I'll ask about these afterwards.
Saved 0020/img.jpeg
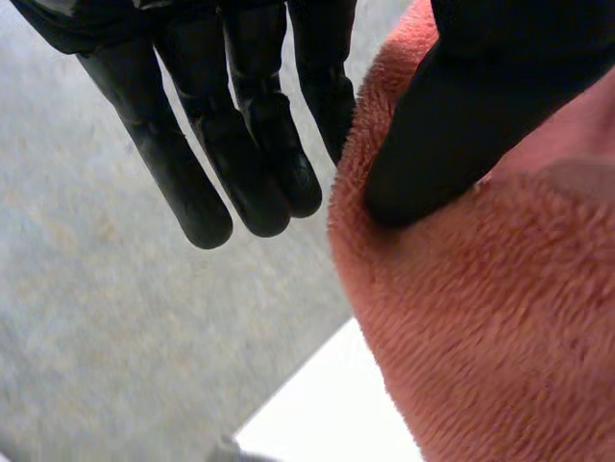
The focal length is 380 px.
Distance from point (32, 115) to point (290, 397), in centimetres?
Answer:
61.2
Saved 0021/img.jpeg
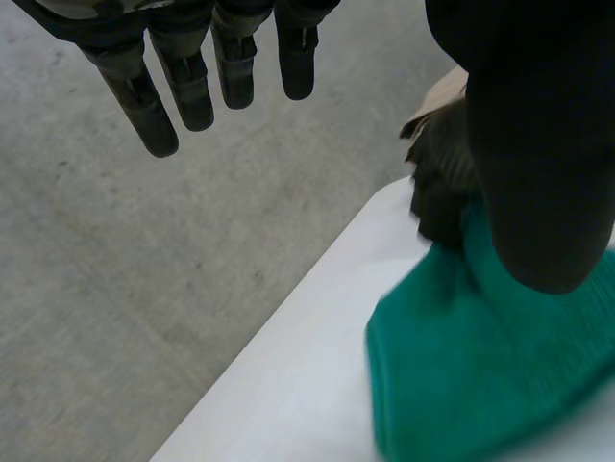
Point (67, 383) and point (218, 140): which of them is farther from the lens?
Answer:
point (218, 140)
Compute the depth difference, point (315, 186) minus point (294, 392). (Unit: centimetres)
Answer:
41.8
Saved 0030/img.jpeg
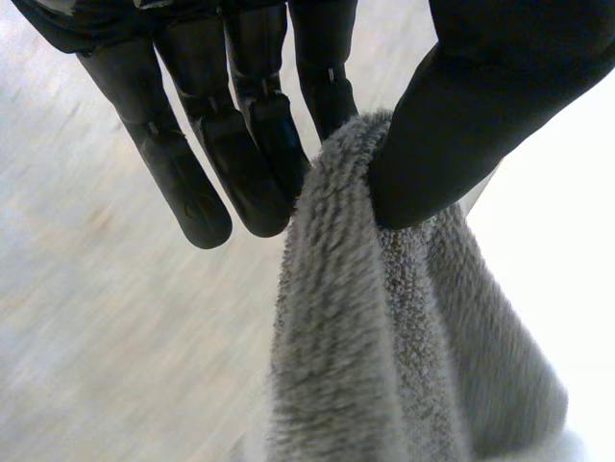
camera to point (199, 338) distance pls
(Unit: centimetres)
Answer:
49.4
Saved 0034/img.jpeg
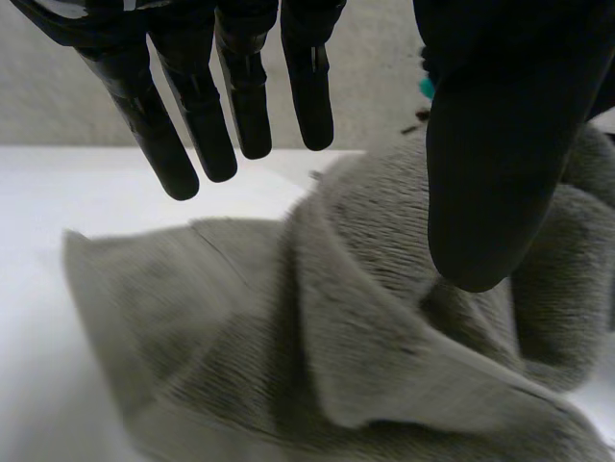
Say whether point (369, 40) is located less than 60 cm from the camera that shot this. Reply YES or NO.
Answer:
NO
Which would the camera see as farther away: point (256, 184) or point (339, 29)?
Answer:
point (339, 29)
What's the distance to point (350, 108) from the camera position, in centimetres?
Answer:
91.1
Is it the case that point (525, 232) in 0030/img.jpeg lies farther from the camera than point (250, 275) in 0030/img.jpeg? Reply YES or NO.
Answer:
NO
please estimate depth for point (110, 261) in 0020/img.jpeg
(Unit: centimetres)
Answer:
61.2
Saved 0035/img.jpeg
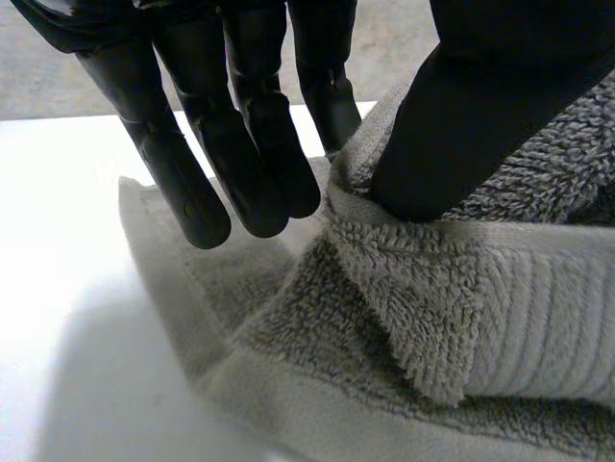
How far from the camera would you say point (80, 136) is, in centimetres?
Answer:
43.9
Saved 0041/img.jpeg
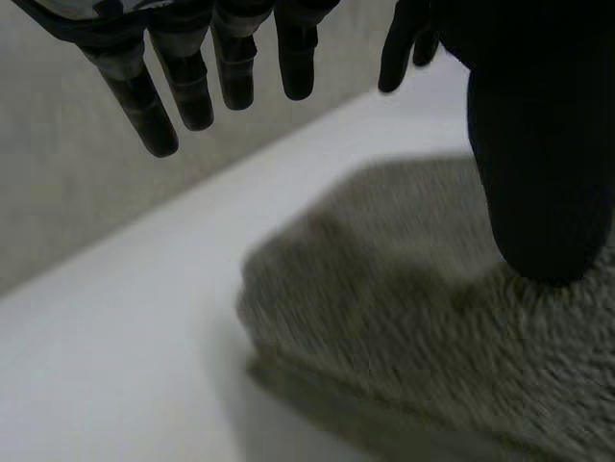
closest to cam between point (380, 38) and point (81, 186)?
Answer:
point (81, 186)
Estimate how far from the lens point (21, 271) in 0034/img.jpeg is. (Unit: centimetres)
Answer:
25.8
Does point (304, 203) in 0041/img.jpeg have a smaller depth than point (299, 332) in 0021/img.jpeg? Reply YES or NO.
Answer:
YES
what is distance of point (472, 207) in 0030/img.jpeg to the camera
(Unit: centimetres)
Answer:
63.3
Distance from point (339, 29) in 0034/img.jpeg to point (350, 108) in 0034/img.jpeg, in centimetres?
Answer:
17.2
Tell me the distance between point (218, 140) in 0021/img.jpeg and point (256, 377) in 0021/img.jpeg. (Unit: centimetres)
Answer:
45.4
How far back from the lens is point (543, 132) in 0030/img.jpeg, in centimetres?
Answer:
59.9
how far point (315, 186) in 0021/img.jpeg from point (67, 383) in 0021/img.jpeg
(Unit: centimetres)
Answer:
59.8
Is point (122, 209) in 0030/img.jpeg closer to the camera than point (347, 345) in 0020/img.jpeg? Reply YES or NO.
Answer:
YES
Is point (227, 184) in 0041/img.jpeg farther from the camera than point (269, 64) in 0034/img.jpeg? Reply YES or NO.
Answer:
NO
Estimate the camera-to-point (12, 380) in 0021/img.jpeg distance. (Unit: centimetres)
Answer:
49.1
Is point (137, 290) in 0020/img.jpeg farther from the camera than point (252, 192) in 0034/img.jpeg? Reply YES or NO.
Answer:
YES
